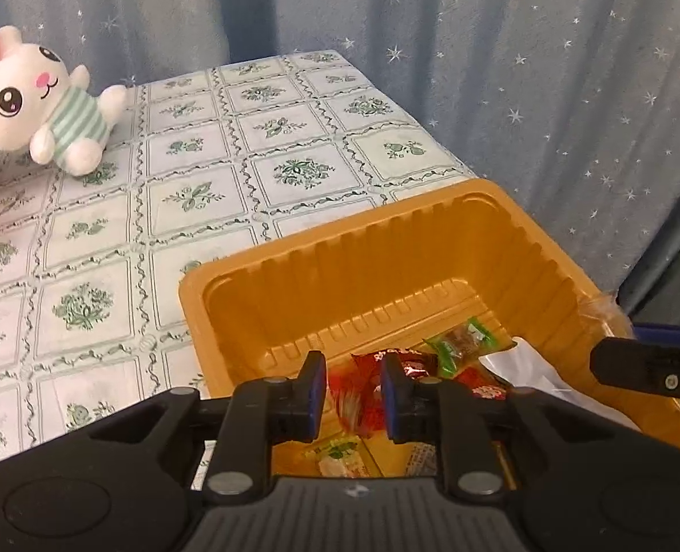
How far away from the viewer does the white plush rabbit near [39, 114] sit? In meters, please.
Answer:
Its depth is about 0.309 meters.
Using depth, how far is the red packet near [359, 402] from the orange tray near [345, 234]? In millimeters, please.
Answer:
Around 97 millimeters.
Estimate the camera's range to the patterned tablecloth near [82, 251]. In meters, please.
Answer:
About 0.309 meters.
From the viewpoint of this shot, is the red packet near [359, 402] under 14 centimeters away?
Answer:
no
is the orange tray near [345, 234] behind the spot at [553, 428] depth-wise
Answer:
yes
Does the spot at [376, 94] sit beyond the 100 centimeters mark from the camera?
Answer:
no
